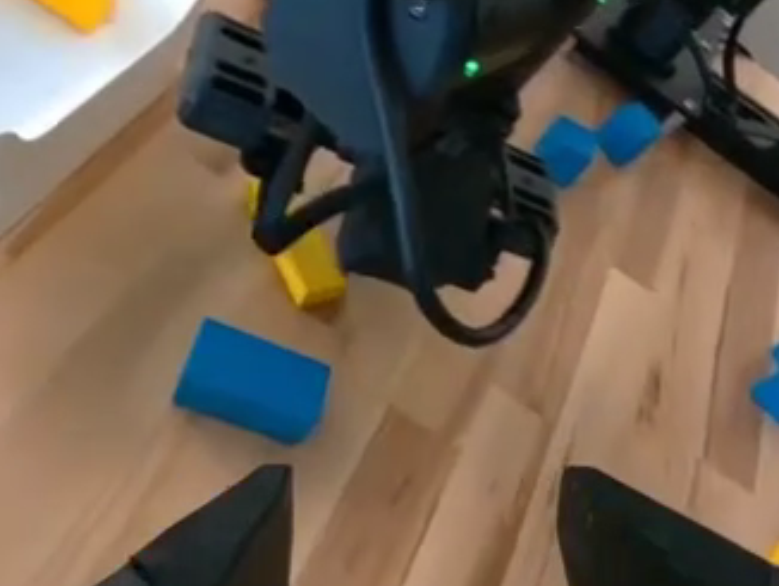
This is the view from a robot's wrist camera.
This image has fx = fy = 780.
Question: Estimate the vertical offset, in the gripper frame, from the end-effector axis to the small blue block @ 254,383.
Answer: Down: 6.3 centimetres

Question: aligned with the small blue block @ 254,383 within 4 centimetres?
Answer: No

